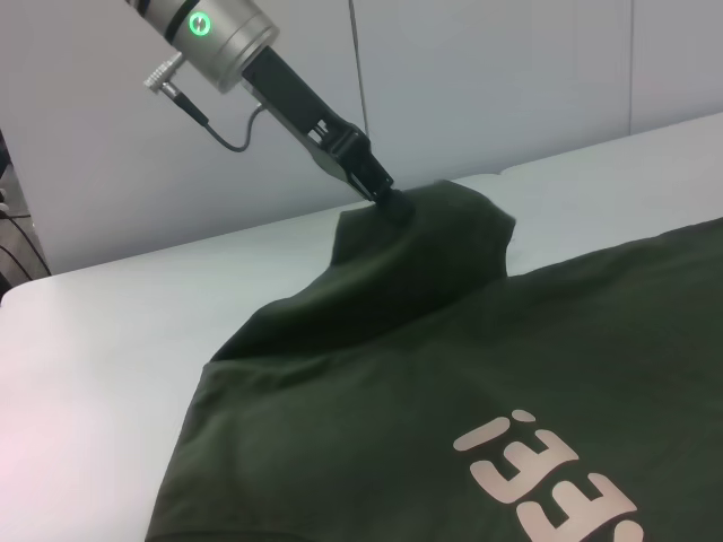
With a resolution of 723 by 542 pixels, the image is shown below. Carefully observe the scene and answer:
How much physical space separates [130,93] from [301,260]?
261 millimetres

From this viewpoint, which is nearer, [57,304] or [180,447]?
[180,447]

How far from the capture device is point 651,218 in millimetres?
673

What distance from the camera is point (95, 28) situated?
2.318 feet

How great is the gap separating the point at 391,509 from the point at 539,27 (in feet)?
2.243

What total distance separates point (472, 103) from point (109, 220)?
1.509 feet

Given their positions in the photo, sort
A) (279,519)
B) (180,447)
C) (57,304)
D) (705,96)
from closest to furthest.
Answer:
(279,519), (180,447), (57,304), (705,96)

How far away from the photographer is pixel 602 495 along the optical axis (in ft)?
1.125

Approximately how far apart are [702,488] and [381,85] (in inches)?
23.55

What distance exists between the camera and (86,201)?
770 millimetres

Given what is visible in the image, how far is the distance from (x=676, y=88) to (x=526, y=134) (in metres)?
0.230

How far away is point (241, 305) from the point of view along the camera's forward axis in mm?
622

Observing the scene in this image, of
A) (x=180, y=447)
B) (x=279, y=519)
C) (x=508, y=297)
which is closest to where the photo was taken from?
(x=279, y=519)

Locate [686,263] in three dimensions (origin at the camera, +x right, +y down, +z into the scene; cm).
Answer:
(26.3, -0.8, 57.0)

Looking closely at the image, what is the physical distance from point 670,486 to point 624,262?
0.907ft

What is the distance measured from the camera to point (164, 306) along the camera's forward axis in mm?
641

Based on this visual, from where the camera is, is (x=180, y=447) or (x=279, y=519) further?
(x=180, y=447)

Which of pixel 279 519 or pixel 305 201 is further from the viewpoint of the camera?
pixel 305 201

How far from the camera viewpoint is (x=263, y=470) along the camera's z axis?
1.303 feet

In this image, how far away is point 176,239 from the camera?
815 mm

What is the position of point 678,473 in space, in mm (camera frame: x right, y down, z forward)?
(158, 102, 352)

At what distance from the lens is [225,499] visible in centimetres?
37.7

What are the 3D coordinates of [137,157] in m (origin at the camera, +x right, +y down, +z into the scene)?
(-0.257, -0.129, 0.767)
